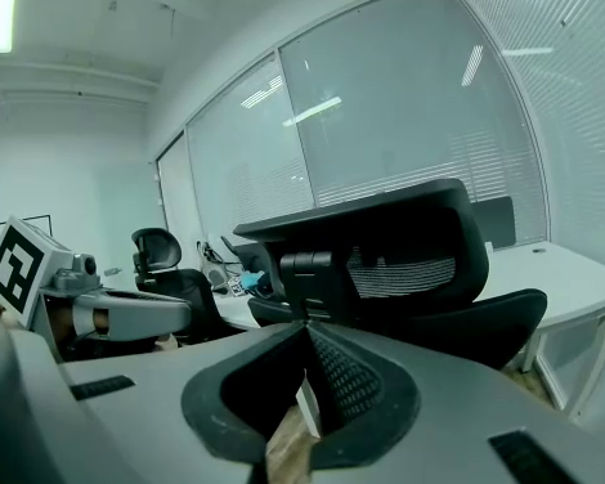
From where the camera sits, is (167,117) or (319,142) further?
(167,117)

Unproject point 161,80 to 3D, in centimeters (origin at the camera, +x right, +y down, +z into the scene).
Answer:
(-207.4, -228.6, 189.8)

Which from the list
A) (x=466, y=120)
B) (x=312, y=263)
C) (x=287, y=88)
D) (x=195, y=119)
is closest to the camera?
(x=312, y=263)

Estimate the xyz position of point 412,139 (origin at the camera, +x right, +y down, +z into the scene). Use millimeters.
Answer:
(558, -508, 822)

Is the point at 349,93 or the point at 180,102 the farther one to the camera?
the point at 180,102

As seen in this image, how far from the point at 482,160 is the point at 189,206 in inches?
95.31

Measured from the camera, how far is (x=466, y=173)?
28.75 inches

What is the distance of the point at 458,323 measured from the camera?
0.175m

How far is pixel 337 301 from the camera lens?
0.568 ft

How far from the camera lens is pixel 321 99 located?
0.999 metres

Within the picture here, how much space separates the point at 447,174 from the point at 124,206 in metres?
3.241

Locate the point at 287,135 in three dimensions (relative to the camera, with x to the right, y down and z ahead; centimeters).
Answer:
(-9.9, -69.3, 115.9)

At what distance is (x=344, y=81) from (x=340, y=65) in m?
0.130

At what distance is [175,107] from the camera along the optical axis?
1771 millimetres

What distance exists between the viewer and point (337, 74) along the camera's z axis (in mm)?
910

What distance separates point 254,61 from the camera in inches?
44.93

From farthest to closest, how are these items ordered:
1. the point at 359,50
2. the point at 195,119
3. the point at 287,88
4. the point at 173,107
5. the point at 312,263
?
the point at 173,107
the point at 195,119
the point at 287,88
the point at 359,50
the point at 312,263

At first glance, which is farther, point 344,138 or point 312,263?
point 344,138

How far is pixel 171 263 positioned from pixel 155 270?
0.321ft

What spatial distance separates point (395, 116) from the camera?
83.1 cm

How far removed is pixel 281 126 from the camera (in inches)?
46.01

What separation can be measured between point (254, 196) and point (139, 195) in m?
1.992

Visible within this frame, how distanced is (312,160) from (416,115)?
2.087ft
